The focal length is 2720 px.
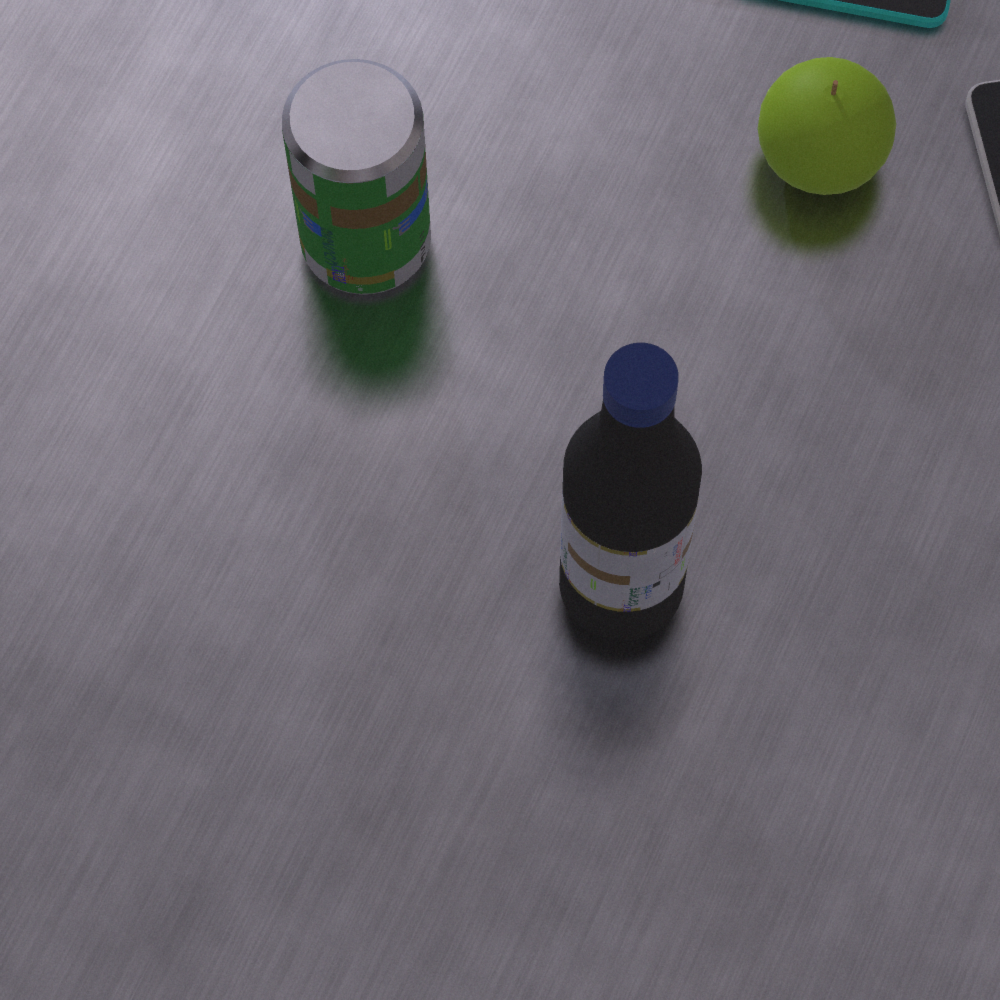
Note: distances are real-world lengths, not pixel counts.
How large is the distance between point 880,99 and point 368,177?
26.8 centimetres

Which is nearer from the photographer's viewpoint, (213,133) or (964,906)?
(964,906)

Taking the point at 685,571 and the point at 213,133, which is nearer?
the point at 685,571

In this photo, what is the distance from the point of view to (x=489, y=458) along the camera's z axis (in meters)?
1.328

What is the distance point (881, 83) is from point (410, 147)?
0.254 meters

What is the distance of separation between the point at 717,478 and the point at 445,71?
0.874 feet

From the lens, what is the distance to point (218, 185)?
4.550 ft

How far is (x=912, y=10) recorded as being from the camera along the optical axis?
141.4 cm

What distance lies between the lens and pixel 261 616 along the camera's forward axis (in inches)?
51.06

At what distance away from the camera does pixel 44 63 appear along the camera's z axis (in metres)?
1.415

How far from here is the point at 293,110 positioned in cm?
126.3

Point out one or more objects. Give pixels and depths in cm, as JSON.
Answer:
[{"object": "bottle", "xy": [629, 501], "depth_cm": 114.9}]

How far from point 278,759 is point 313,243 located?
0.831ft

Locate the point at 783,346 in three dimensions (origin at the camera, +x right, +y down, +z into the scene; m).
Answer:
(0.141, -0.076, 1.350)

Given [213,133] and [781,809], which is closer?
[781,809]

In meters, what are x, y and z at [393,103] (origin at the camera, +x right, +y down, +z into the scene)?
(-0.049, -0.184, 1.264)

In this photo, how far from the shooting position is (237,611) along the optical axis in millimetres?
1298

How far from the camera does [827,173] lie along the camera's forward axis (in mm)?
1339
